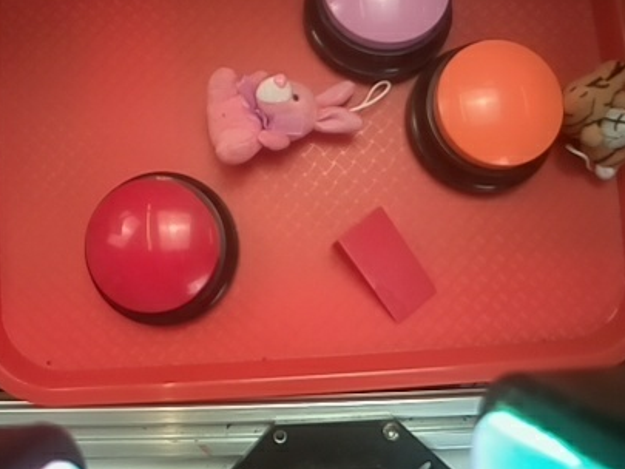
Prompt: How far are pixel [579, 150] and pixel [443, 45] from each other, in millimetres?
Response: 103 millimetres or so.

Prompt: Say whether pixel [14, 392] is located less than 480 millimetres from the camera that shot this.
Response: yes

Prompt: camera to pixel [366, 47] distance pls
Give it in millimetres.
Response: It's roughly 289 millimetres from the lens.

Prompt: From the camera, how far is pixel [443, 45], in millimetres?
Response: 311 millimetres.

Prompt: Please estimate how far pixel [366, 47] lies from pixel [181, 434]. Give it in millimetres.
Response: Roughly 242 millimetres.

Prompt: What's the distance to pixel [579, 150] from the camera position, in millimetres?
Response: The camera is 309 millimetres from pixel [579, 150].

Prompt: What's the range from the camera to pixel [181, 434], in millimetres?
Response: Depth: 280 millimetres.

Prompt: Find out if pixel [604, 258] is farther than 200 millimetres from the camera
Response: yes

